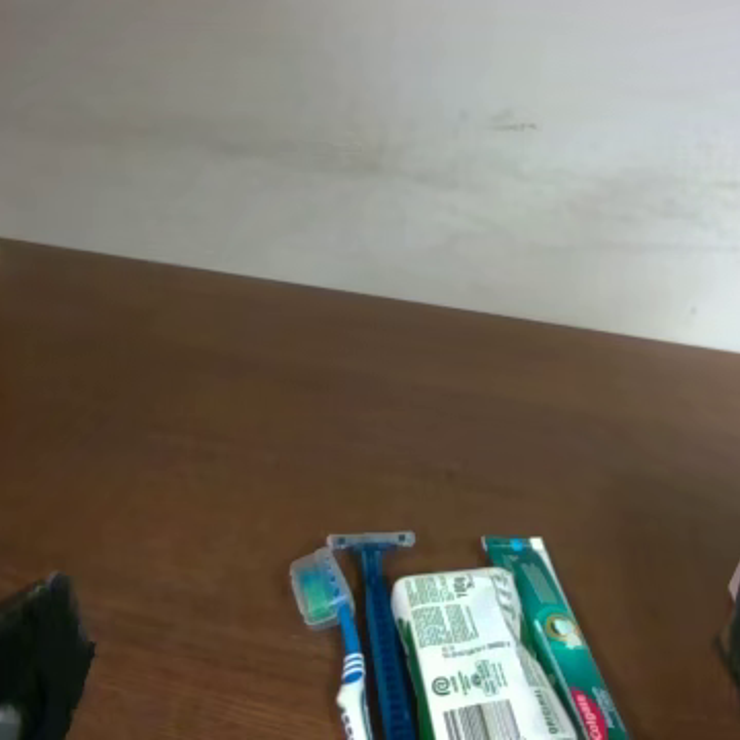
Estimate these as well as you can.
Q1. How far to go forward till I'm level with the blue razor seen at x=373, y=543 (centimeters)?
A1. 20

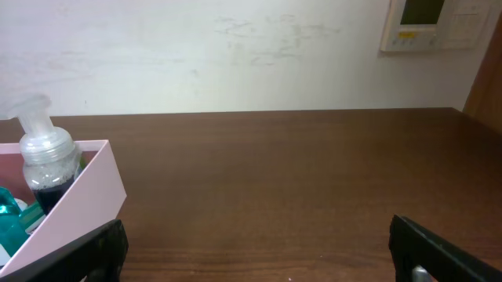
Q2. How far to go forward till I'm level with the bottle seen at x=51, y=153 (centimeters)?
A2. 15

